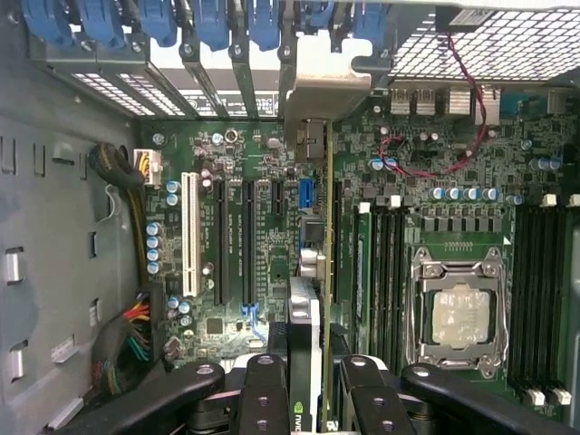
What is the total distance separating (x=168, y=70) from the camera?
15.8cm

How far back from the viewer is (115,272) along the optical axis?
0.738 feet

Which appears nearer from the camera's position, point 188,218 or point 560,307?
point 188,218

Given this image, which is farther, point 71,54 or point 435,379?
point 71,54

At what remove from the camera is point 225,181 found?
25.5cm

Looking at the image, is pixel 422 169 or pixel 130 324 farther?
pixel 422 169

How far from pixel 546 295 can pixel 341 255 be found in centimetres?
16.2

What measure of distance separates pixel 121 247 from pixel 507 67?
25.9 centimetres

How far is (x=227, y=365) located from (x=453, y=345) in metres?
0.169

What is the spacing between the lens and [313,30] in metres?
0.144

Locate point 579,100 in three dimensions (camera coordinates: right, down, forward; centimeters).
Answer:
(21.7, -9.1, 26.4)

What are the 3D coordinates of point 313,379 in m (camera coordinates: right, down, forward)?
(0.008, 0.054, 0.122)

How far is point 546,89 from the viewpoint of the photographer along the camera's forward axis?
23.5cm

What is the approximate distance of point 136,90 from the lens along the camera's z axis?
18.3 cm

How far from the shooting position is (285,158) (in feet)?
0.845

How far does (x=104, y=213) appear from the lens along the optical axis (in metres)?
0.213

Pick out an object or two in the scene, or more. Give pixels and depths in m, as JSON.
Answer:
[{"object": "gpu", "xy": [304, 318], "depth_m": 0.124}]

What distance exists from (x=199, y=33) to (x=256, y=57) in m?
0.025
